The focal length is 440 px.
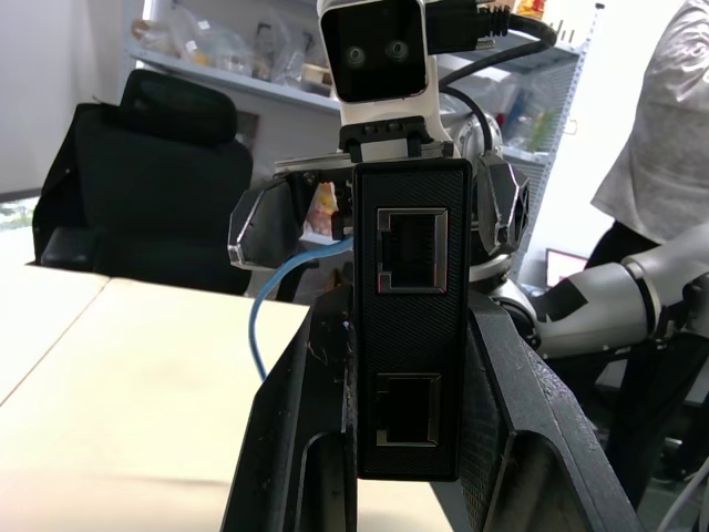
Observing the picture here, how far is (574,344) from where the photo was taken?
302 millimetres

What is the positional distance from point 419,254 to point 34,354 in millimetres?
482

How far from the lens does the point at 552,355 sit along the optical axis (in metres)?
0.306

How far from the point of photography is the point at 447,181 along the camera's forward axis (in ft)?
0.273

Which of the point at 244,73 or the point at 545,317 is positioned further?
the point at 244,73

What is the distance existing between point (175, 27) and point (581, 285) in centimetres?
144.6

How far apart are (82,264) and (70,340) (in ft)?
1.306

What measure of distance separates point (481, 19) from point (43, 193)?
118.5 cm

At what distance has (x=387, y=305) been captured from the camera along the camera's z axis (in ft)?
0.274

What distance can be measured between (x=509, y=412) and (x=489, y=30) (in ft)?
0.501

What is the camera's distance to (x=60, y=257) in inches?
30.36

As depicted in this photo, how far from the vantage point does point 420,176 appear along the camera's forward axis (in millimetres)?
84

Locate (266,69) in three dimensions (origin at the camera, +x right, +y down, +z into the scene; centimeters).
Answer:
(-28.6, -65.7, 141.8)

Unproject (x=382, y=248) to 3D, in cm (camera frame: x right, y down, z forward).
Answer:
(0.5, -0.4, 8.4)

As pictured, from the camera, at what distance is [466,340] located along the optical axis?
0.081 m

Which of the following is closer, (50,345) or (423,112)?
(423,112)

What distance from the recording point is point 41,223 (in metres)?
1.029

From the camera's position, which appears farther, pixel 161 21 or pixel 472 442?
pixel 161 21

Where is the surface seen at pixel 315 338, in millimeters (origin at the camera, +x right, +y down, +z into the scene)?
(-7, 12, 76)

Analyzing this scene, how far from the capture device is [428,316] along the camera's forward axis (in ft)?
0.271

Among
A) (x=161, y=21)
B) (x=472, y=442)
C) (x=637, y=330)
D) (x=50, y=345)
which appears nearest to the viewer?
(x=472, y=442)

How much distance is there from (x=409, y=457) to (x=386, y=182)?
5.3cm

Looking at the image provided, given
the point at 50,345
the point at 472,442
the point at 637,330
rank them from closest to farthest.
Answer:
the point at 472,442 < the point at 637,330 < the point at 50,345
